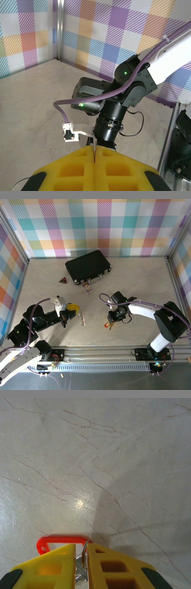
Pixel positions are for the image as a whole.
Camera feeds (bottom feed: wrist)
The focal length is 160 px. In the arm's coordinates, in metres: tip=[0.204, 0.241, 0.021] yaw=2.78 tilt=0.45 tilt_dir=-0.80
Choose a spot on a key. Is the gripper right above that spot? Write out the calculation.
Key: pixel (79, 573)
Where the gripper would land: (88, 541)
Error right in the image ≈ -0.006 m
Error up in the image ≈ -0.027 m
Image right, in the arm's axes = (cos(yaw), sin(yaw)) = (cos(2.78), sin(2.78)) = (-0.935, 0.354)
Image up, in the arm's axes = (-sin(yaw), cos(yaw)) = (-0.354, -0.935)
Move = error right * image right + error up * image up = -0.006 * (-0.935, 0.354) + (-0.027) * (-0.354, -0.935) = (0.015, 0.023) m
Goal = tip + move = (0.204, 0.241) + (0.015, 0.023) = (0.219, 0.264) m
Distance to move = sqrt(0.015^2 + 0.023^2) = 0.027 m
Lined up (within 0.02 m)? 0.027 >= 0.02, so no
